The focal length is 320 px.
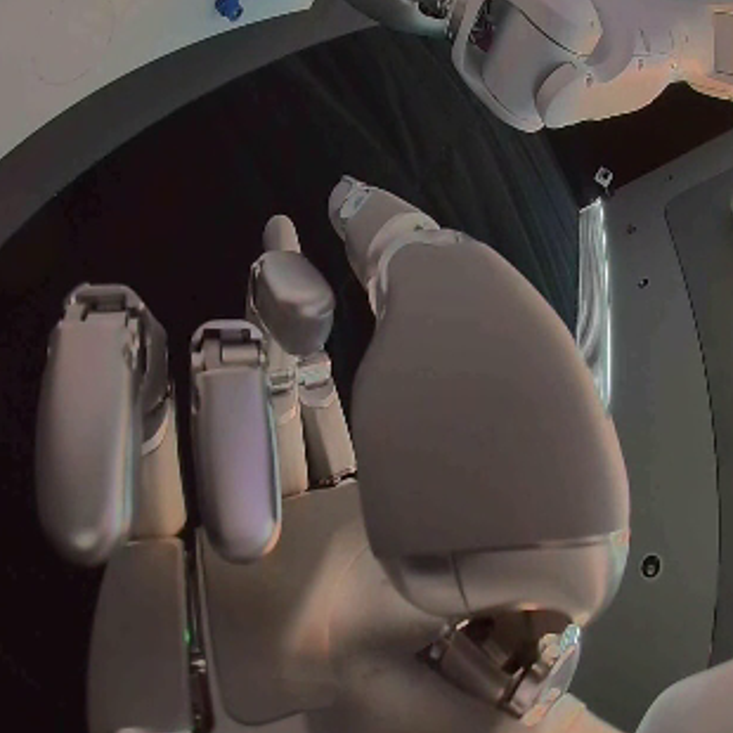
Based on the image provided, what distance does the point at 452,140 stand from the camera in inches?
43.43

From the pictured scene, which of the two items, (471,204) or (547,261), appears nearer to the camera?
(471,204)

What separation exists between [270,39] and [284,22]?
27 mm

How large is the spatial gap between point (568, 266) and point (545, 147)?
2.759 feet

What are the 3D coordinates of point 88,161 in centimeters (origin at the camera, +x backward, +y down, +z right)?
(-21.1, -15.0, -27.8)

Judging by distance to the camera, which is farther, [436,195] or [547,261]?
[547,261]

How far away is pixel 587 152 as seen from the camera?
2.164m

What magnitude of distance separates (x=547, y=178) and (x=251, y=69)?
2.378 metres

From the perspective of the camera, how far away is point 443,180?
102.2cm

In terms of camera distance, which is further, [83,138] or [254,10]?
[254,10]

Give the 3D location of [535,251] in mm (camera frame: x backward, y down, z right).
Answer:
(-1571, -482, 949)

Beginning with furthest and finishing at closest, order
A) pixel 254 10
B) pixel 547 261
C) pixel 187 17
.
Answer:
pixel 547 261
pixel 254 10
pixel 187 17

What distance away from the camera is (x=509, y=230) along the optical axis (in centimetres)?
136.1

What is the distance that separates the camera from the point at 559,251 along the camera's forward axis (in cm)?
191.1

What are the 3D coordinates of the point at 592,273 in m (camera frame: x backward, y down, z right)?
(-2.143, -0.535, 1.836)

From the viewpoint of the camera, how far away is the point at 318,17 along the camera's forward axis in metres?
0.349

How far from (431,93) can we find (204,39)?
1.095 meters

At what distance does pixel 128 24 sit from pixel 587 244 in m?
3.071

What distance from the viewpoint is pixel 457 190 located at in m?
1.081

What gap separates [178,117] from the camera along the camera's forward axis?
28.3cm

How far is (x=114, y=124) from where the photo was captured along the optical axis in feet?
0.689

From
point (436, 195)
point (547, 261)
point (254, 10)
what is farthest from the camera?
point (547, 261)

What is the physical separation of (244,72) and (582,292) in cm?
257.4
